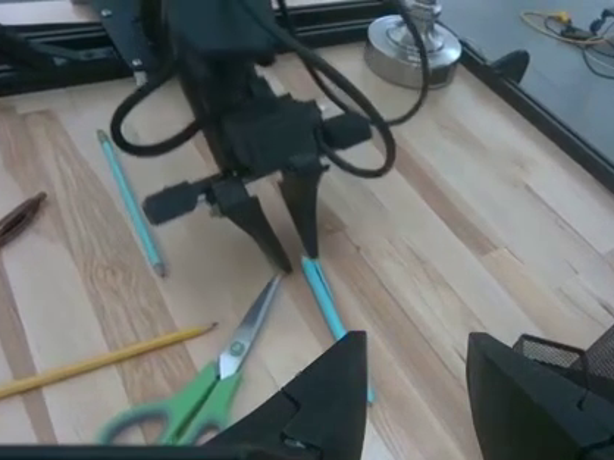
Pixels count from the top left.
After a quarter turn clockwise of the image, which of the green-handled scissors near (193,412) or the thin teal pen near (147,243) lies closer to the left edge? -> The green-handled scissors.
Does moving the green-handled scissors near (193,412) to the image centre require decreasing its x-coordinate? -> No.
In image coordinates where y increases downward, which object has the smaller y value: the thin teal pen near (147,243) or the green-handled scissors near (193,412)? -> The thin teal pen.
